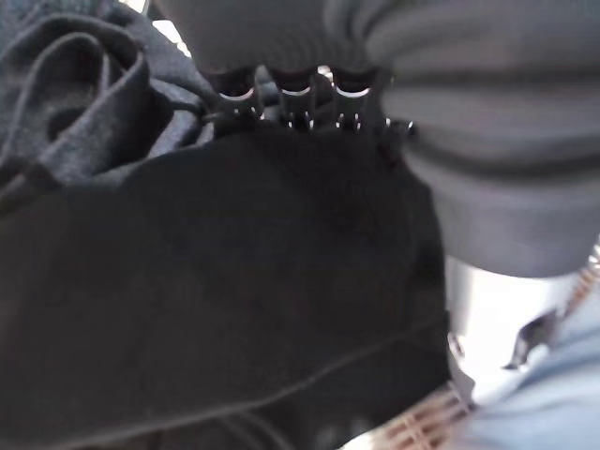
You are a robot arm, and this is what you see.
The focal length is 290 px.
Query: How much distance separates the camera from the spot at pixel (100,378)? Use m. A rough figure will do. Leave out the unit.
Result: 0.12
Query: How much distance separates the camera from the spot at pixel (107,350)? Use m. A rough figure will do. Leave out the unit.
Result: 0.13
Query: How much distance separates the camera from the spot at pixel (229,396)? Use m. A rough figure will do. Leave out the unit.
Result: 0.12
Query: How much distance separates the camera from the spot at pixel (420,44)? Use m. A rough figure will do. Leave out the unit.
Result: 0.05
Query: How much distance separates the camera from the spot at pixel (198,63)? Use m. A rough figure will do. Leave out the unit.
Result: 0.08
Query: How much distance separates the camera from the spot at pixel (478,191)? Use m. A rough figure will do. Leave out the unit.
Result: 0.06
